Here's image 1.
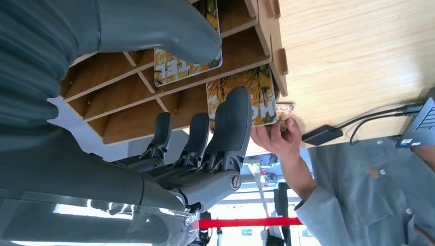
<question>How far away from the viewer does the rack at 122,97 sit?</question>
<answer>8.7 inches</answer>
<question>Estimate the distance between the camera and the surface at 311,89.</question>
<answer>15.6 inches</answer>
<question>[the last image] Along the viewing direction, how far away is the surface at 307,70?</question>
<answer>14.0 inches</answer>
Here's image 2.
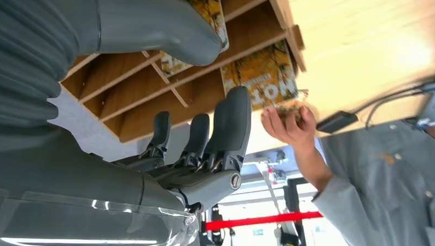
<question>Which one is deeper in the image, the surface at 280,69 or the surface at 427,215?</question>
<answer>The surface at 427,215</answer>
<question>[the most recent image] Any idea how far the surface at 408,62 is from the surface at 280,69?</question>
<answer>12.6 inches</answer>
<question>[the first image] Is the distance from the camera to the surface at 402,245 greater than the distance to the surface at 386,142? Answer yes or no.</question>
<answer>No</answer>
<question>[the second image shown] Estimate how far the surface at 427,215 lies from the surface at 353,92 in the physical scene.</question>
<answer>17.4 inches</answer>
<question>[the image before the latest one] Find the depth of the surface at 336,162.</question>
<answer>29.5 inches</answer>
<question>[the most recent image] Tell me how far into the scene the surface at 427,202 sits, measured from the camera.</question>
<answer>24.6 inches</answer>
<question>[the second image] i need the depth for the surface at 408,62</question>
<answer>14.5 inches</answer>
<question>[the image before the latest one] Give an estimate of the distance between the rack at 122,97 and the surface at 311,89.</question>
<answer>11.7 inches</answer>
